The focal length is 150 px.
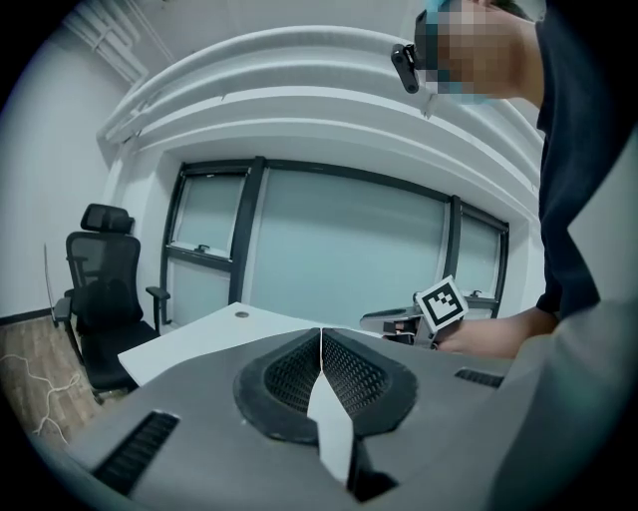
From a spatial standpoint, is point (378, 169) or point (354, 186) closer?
point (378, 169)

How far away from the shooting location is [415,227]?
1.110 meters

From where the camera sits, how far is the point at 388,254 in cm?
112.5

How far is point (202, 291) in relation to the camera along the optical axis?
3.870ft

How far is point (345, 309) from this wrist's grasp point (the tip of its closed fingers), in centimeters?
112.1

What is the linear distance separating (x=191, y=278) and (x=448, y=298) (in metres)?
1.752

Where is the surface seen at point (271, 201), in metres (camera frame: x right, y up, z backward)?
(-0.398, 0.440, -1.155)

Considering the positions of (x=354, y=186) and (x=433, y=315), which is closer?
(x=433, y=315)

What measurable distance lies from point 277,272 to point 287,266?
9.6cm

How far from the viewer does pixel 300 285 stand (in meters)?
1.157

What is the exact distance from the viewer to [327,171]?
1.097 m

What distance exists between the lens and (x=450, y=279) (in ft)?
0.642

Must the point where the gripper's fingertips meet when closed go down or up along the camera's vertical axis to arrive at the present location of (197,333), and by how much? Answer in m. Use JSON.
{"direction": "down", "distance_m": 0.229}

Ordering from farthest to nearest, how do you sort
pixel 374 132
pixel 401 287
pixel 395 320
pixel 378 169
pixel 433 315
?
pixel 401 287 → pixel 378 169 → pixel 374 132 → pixel 395 320 → pixel 433 315

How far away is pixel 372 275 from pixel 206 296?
1.476 metres

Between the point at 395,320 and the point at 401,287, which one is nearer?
the point at 395,320

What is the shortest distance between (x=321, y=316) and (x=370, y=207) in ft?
3.133

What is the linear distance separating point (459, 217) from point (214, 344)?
1.784 m

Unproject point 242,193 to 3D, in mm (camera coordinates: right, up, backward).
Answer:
(-626, 500, -1085)

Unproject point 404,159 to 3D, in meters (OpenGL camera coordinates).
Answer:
(0.541, 0.622, -0.805)

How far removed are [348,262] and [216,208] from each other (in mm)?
1247

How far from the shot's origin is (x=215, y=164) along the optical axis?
1.105 metres

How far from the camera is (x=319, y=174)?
1.138 metres

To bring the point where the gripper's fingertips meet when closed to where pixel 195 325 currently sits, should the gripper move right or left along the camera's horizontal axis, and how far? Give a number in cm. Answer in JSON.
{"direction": "left", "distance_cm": 48.7}

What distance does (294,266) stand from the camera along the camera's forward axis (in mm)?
1156

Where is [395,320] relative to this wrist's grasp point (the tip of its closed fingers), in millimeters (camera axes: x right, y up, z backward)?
(123, -62, -127)

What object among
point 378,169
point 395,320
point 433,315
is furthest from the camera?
point 378,169
